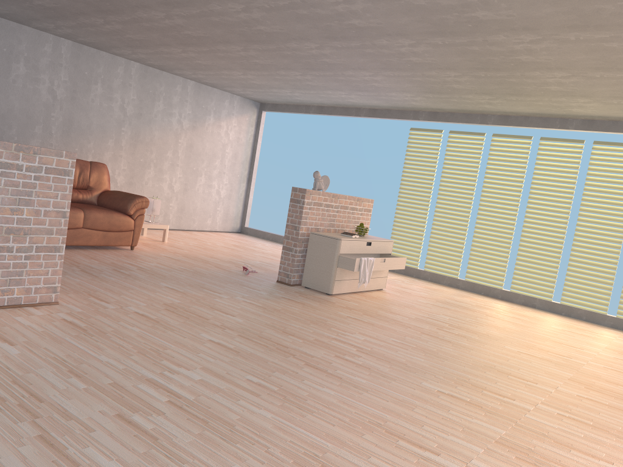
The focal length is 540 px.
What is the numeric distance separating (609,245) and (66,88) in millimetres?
7231

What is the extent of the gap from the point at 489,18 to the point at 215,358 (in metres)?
2.98

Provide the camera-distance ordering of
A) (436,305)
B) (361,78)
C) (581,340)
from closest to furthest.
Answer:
(581,340) → (436,305) → (361,78)

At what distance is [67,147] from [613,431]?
275 inches

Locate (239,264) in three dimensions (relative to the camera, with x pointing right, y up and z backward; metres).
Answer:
(-0.89, -0.38, -6.69)

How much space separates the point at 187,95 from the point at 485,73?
16.7 feet

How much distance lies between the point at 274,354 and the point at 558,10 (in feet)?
9.43

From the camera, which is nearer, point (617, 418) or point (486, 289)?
point (617, 418)

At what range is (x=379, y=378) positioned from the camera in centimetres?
331

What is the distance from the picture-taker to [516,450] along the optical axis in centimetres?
259

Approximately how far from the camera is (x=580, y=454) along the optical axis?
8.76 feet

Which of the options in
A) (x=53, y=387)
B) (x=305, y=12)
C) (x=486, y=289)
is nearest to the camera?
(x=53, y=387)

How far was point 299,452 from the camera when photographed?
88.0 inches

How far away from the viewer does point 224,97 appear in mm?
9355

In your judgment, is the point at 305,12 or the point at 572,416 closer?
the point at 572,416

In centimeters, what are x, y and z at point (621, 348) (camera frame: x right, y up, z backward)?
(309, -115, -538)

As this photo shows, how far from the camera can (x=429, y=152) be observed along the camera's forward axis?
316 inches

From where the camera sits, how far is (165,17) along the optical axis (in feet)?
17.1

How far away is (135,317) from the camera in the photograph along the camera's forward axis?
375cm

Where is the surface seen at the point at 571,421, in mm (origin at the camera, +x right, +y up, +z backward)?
(1498, -1085, -3108)

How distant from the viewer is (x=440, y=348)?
4241mm

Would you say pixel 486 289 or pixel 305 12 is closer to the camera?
pixel 305 12

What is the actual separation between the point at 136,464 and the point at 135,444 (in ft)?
0.48
